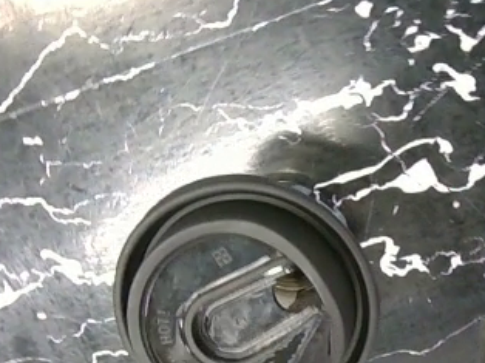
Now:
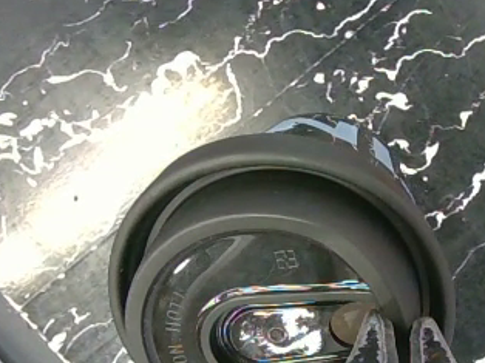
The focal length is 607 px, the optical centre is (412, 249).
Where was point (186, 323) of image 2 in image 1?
moved
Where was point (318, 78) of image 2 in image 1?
[363, 8]
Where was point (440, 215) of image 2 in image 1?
[457, 259]
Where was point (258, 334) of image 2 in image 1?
moved
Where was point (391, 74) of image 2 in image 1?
[467, 43]
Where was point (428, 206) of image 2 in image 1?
[446, 241]
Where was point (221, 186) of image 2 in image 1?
moved
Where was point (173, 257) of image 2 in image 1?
moved
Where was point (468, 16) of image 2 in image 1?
out of view
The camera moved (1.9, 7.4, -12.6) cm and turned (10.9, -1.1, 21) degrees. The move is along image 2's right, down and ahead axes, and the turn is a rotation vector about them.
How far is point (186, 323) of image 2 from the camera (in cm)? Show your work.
Same point in image 1: it moved, so can't triangulate
Depth by eye ≈ 14.7 cm
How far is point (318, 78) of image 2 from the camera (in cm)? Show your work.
Same point in image 1: (363, 8)
Lens distortion: small
Corrected for the turn = (363, 8) rotated by (-10.9, 1.1, -21) degrees = (318, 161)
Disparity in y = 161 − 78 = 83 px
Pixels from centre = 161 − 249 = -88 px
Depth = (focal length × move down − pixels from centre × move ahead) ÷ disparity = (607 × 7.4 − (-88) × (-12.6)) ÷ 83 = (4491.8 − 1108.8) ÷ 83 = 3383 ÷ 83 = 40.8 cm
